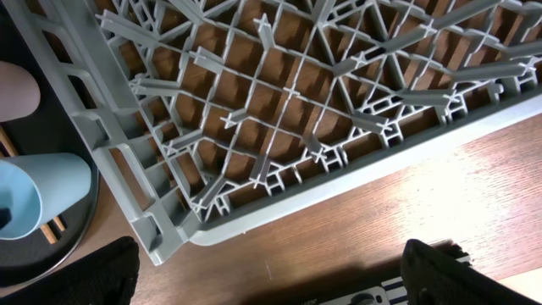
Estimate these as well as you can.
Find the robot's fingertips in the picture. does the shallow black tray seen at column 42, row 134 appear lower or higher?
higher
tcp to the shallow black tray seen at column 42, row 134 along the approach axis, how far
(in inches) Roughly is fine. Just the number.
9
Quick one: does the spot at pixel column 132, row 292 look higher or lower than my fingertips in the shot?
lower
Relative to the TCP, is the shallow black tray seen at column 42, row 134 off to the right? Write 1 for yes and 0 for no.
0
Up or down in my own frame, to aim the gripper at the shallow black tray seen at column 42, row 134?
down
